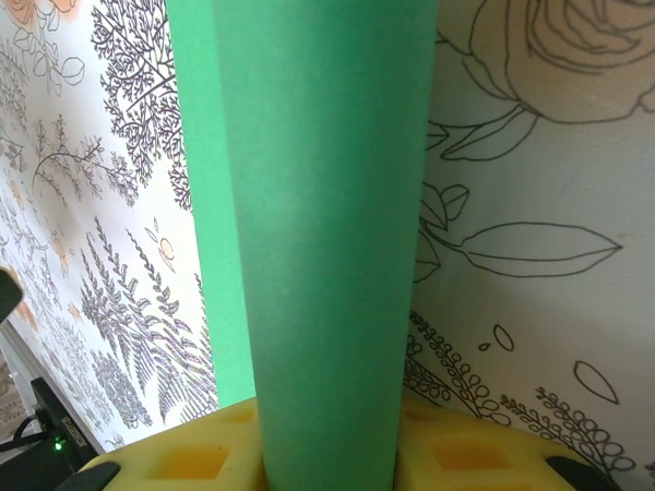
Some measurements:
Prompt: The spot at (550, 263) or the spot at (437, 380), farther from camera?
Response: spot at (437, 380)

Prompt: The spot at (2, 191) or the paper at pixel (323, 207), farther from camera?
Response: spot at (2, 191)

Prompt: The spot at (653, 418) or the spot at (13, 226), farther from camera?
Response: spot at (13, 226)

